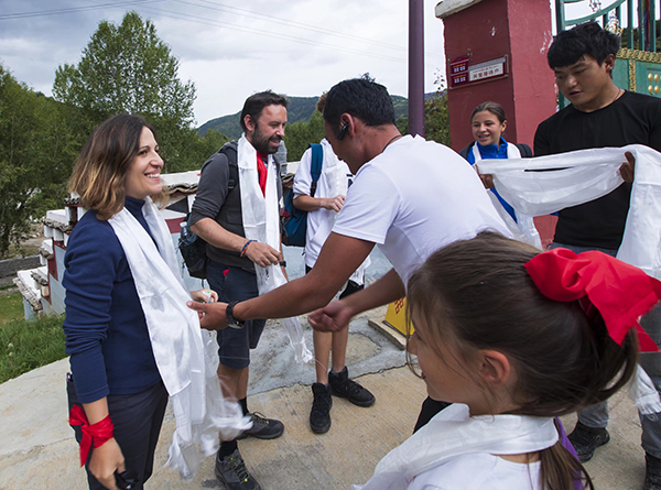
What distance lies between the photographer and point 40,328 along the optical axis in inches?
211

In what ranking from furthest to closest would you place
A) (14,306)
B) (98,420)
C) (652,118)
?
(14,306)
(652,118)
(98,420)

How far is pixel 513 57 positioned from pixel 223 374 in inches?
150

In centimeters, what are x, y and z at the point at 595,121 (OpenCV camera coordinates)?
(136, -63, 229)

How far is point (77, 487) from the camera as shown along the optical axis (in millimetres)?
2301

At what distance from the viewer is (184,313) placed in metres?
1.75

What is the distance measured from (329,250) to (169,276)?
0.64 meters

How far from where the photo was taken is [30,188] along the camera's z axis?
2336cm

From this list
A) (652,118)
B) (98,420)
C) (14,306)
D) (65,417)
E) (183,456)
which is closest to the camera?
(98,420)

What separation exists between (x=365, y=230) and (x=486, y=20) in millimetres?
3880

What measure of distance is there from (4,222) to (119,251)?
2606 centimetres

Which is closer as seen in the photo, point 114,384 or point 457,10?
point 114,384

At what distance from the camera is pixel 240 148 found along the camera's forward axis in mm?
2588

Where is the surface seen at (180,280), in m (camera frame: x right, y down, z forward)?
(-0.63, 0.15, 1.88)

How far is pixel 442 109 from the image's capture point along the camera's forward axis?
23.5 feet

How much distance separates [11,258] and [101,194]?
27.7 meters

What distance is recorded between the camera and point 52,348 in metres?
4.23

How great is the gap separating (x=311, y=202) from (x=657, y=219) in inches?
74.6

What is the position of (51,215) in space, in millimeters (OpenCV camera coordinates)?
(-4911, -523, 7863)

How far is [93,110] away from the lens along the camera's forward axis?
32625 mm

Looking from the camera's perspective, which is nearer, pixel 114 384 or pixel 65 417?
pixel 114 384

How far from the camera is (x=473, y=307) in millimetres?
889
